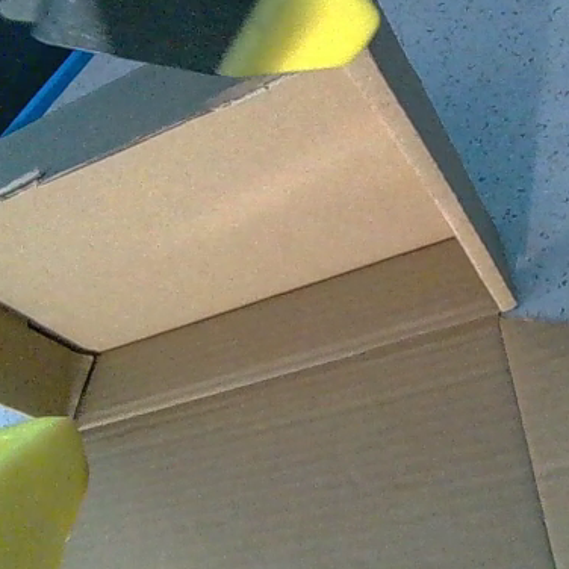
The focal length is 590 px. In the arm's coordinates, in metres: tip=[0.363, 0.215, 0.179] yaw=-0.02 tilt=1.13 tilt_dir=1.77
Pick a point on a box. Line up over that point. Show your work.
Box: at (253, 270)
Spot straight below the gripper: (564, 561)
Offset right in the picture ≈ -0.133 m
Offset up in the picture ≈ 0.141 m
Picture right, in the arm's axes = (cos(yaw), sin(yaw)) = (cos(-0.02), sin(-0.02)) = (1.000, -0.020)
Picture up, in the arm's axes = (-sin(yaw), cos(yaw)) = (0.020, 1.000)
Move = offset right × picture right + offset up × picture up = -0.133 × (1.000, -0.020) + 0.141 × (0.020, 1.000) = (-0.130, 0.144) m
Target = tip + move = (0.363, 0.215) + (-0.130, 0.144) = (0.233, 0.359) m
Length of the move = √((-0.130)² + 0.144²) = 0.194 m
Already lined up (within 0.02 m)? 0.194 ≥ 0.02, so no
